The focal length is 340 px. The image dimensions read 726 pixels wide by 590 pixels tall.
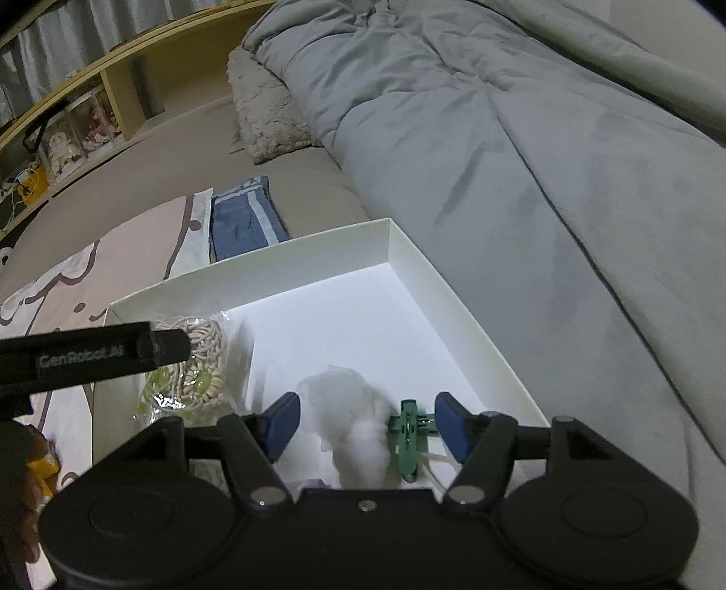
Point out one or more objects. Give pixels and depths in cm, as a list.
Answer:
- box (435,290): 25.1 cm
- white fluffy tuft (358,426): 18.4 cm
- green clip (411,435): 18.9 cm

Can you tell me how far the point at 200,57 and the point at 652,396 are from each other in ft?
4.24

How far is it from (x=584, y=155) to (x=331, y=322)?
230 mm

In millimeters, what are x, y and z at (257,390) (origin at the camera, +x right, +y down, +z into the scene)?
(-84, 57, 234)

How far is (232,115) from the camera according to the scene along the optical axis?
670 mm

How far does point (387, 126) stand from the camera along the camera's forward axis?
0.32 metres

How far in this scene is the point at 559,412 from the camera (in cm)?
16.5

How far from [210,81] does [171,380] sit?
1108mm

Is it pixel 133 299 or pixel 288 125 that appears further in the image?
pixel 288 125

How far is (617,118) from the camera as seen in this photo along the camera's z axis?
16.8 cm

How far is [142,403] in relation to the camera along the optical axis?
18.9 centimetres

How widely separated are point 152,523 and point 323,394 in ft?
0.48

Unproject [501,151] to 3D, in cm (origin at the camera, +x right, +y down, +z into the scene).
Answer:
(10.2, -12.7, 22.8)

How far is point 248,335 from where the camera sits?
0.871 ft

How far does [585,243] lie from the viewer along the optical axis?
0.17 m

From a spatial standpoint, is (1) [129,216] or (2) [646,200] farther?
(1) [129,216]

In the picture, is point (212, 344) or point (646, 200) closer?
point (646, 200)

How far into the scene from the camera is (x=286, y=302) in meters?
0.29
